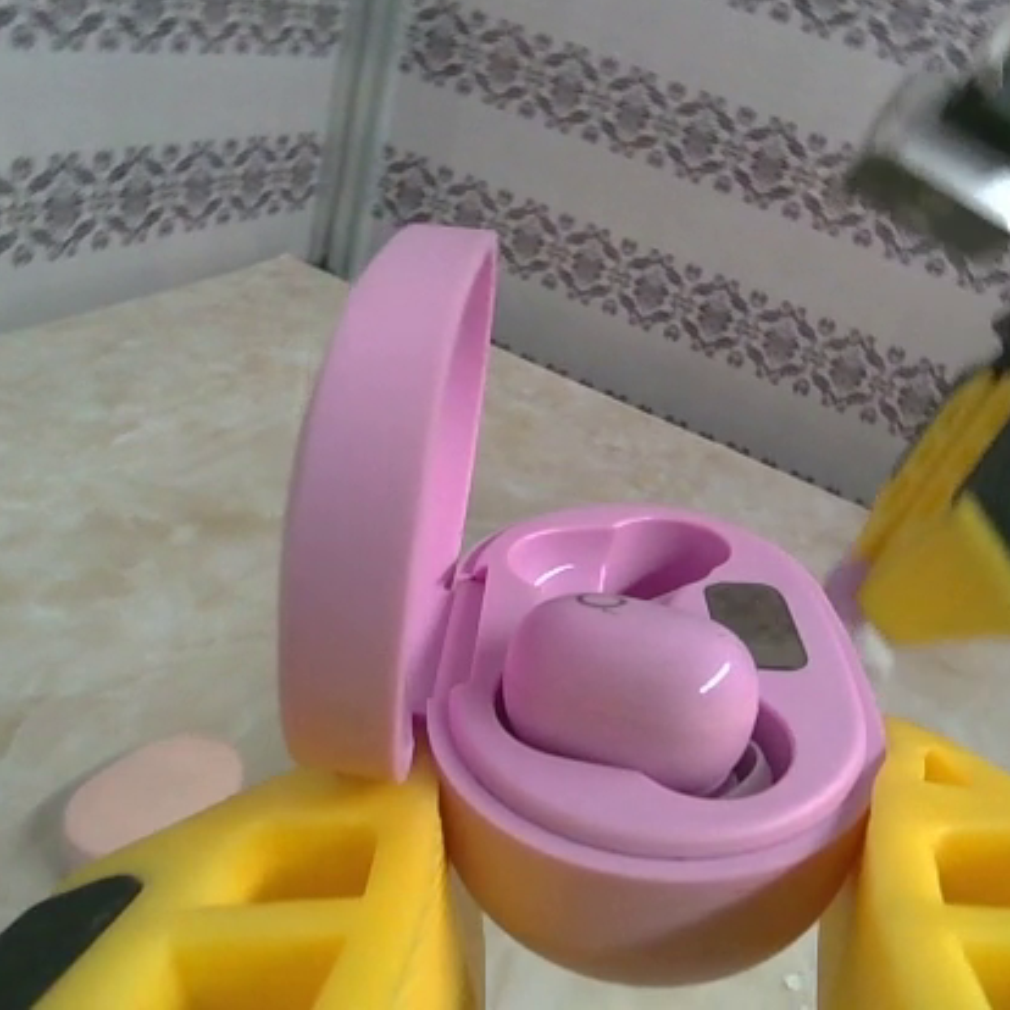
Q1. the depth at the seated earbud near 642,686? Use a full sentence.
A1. The estimated depth of the seated earbud near 642,686 from the camera is 7.4 cm.

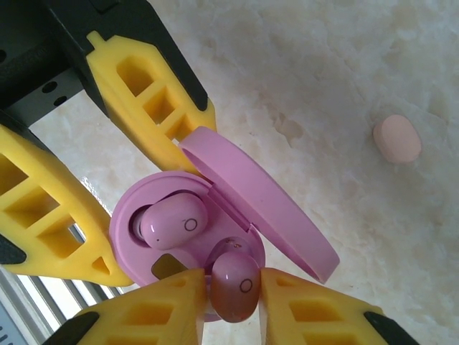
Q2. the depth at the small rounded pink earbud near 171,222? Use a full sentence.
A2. The estimated depth of the small rounded pink earbud near 171,222 from the camera is 8.7 cm.

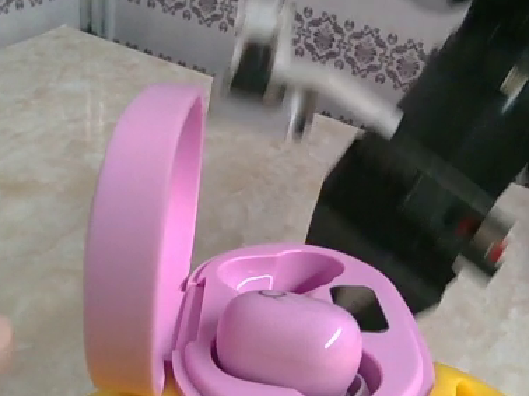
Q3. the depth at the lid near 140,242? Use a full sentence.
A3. The estimated depth of the lid near 140,242 from the camera is 5.9 cm.

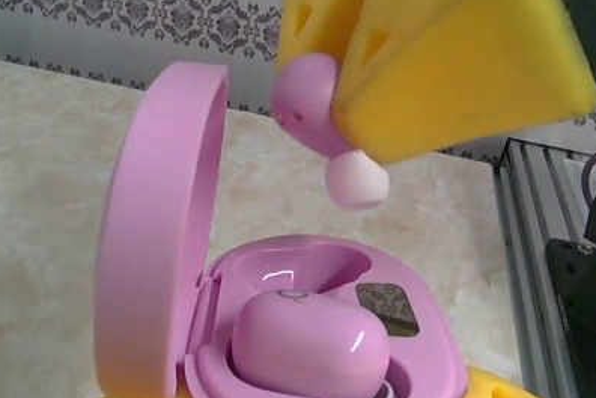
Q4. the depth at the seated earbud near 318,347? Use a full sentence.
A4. The estimated depth of the seated earbud near 318,347 from the camera is 7.4 cm.

